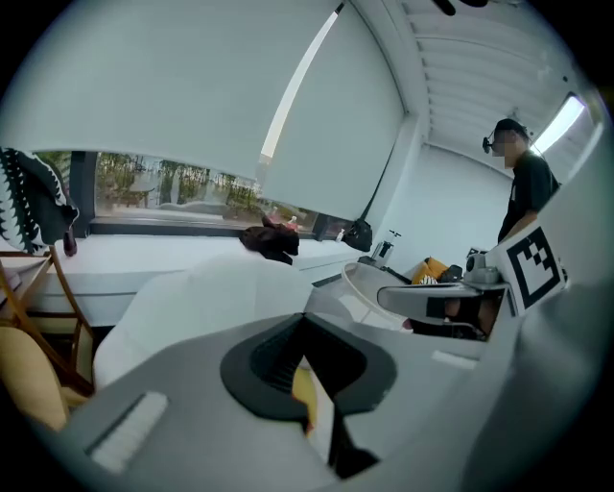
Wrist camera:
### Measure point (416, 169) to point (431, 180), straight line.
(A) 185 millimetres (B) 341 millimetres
(B)

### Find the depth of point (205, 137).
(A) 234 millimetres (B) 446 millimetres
(B)

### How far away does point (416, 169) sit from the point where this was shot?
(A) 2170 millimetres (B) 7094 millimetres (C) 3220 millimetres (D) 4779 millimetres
(A)

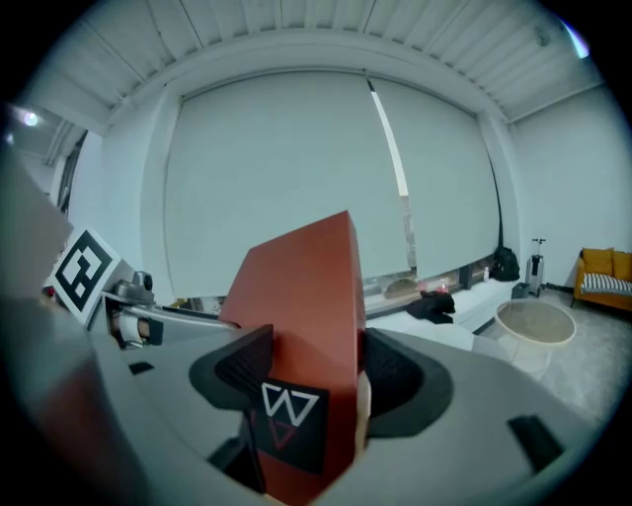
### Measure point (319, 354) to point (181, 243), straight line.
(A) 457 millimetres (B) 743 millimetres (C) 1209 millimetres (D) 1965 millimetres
(C)

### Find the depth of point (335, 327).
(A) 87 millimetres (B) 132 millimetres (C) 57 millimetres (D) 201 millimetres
(A)

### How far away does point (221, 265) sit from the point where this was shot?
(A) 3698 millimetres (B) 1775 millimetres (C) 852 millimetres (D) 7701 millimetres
(C)

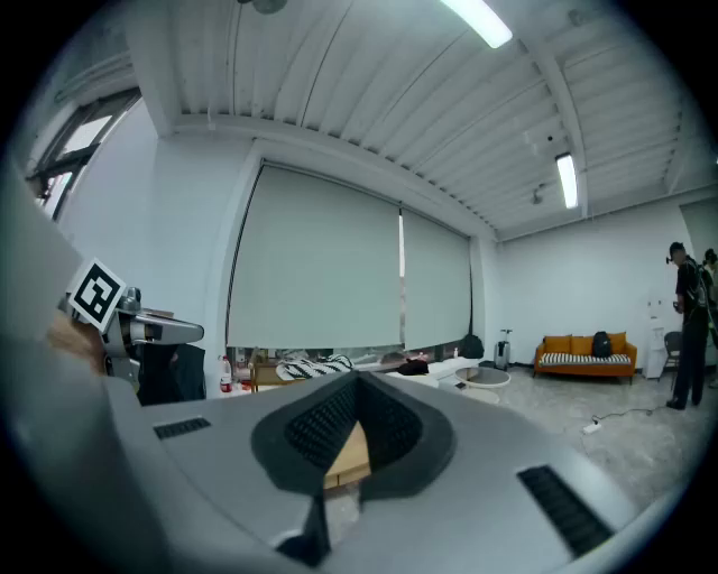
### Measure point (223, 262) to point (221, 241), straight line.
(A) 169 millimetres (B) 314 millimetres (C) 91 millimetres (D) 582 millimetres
(A)

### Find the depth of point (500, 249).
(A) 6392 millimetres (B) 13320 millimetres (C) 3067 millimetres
(C)

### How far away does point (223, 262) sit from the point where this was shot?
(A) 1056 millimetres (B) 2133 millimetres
(A)

